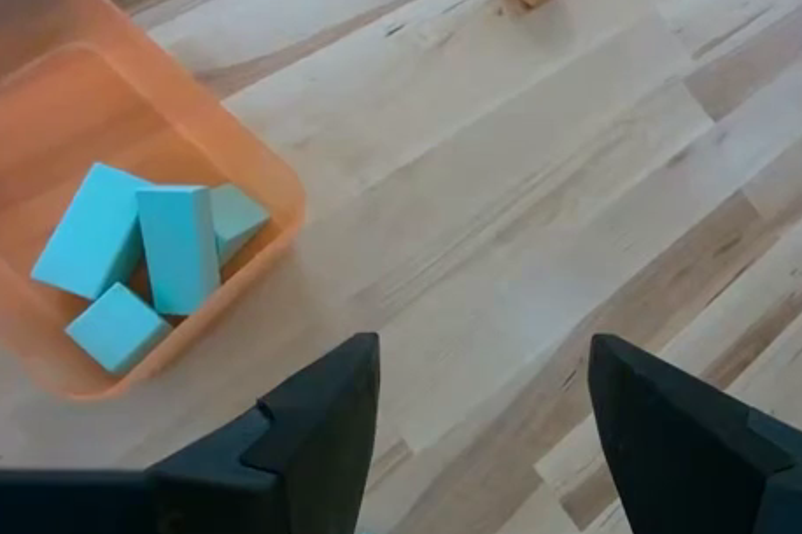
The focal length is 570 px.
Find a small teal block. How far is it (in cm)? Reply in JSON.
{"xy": [119, 328], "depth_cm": 25.4}
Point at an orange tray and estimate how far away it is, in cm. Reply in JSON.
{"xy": [30, 90], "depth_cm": 29.9}
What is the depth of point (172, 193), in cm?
25.6
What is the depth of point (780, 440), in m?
0.067
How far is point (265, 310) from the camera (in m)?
0.300
